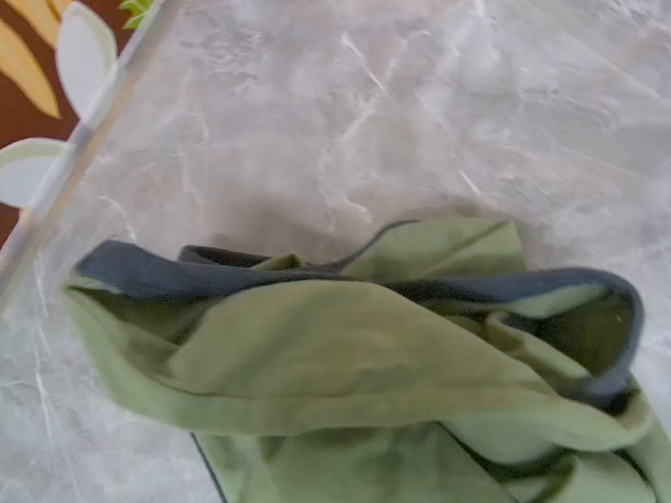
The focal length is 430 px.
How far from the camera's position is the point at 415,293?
206 millimetres

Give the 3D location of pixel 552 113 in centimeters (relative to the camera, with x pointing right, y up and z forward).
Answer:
(15.1, 8.8, 30.5)

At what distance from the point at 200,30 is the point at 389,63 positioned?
153 millimetres

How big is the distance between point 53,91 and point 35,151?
0.153 feet

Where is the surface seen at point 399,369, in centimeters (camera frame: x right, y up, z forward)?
(2.2, -3.8, 14.5)

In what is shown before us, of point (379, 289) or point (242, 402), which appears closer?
point (242, 402)

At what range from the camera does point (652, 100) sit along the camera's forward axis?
302 millimetres

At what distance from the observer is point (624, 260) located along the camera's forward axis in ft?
0.850

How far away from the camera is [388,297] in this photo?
16.6 centimetres

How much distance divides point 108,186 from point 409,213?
20.9 centimetres

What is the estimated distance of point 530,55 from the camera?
326mm

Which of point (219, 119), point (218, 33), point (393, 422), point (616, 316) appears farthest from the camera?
point (218, 33)

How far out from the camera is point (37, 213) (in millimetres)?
364

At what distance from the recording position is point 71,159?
0.383 metres

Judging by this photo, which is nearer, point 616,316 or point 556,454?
point 556,454

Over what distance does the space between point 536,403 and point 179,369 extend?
118 mm

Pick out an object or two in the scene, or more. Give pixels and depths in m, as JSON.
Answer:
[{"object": "grey marbled bench", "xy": [403, 80], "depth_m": 0.327}]

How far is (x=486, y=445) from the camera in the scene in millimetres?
149
